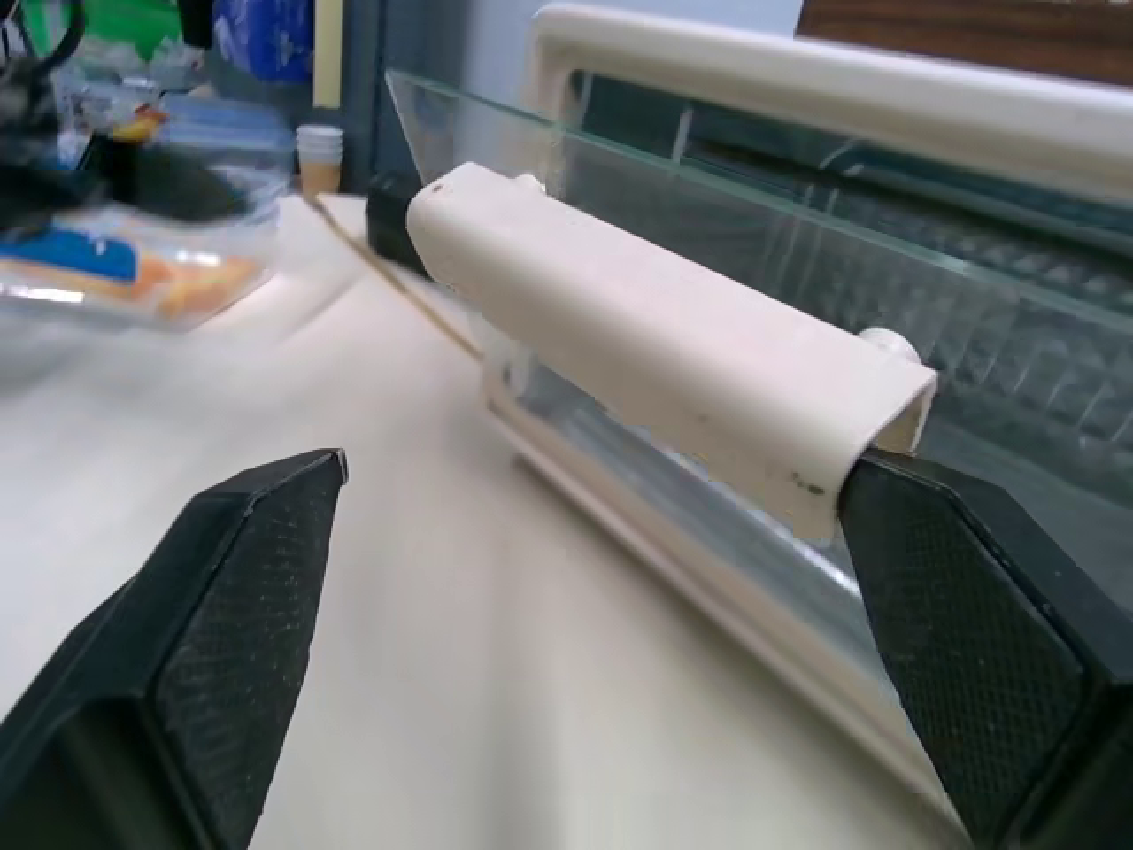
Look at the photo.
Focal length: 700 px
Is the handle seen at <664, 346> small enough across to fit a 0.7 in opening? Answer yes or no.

no

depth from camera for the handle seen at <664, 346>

The camera is 0.111 m from the handle seen at <664, 346>.

